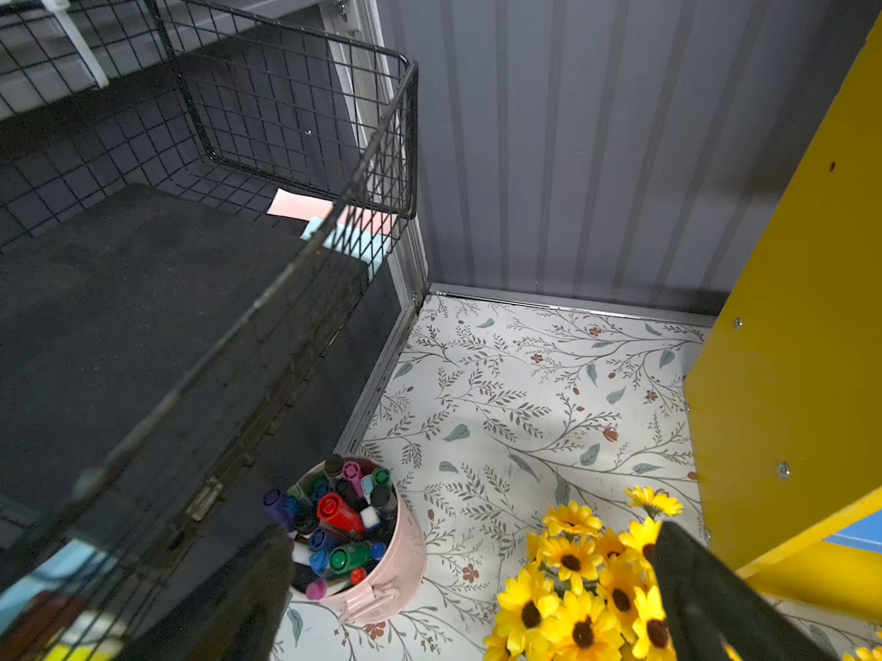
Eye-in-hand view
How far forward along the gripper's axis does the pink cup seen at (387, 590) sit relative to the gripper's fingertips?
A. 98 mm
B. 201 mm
A.
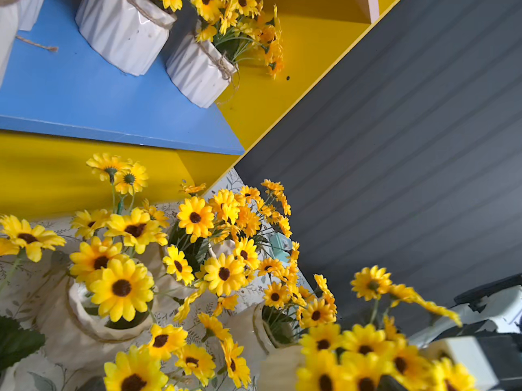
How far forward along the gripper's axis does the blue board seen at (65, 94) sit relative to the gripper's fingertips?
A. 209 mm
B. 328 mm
A.
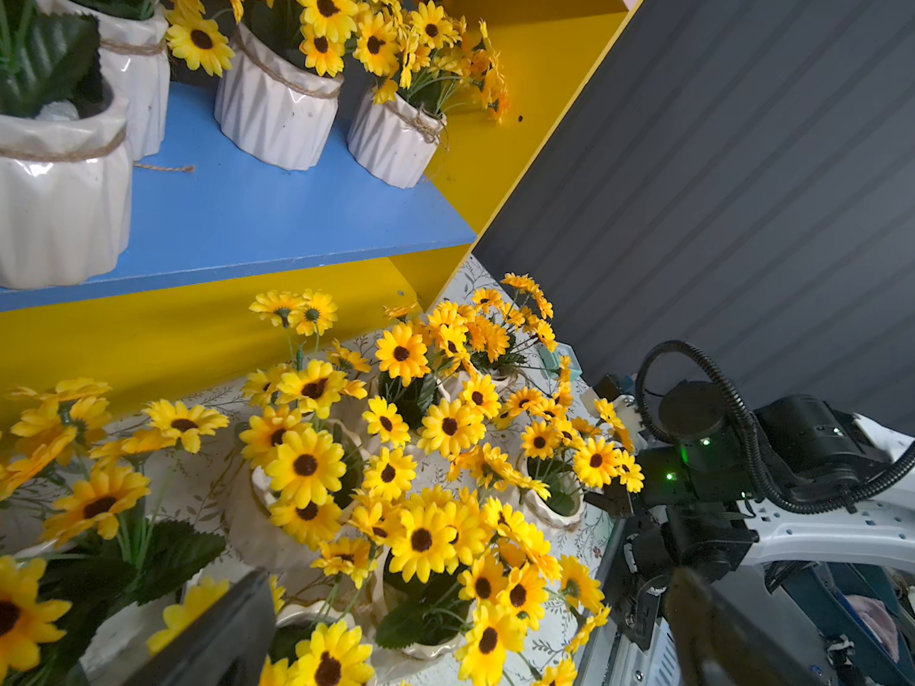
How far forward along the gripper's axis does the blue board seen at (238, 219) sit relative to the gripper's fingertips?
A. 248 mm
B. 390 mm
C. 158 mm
A.
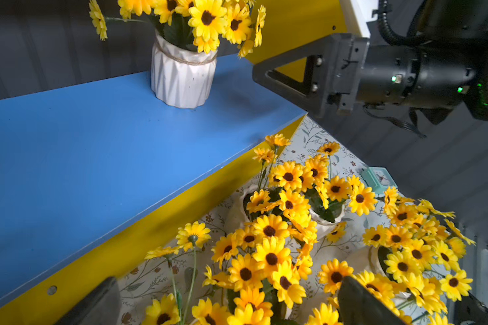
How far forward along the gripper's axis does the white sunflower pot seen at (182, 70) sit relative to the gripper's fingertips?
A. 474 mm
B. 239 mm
B.
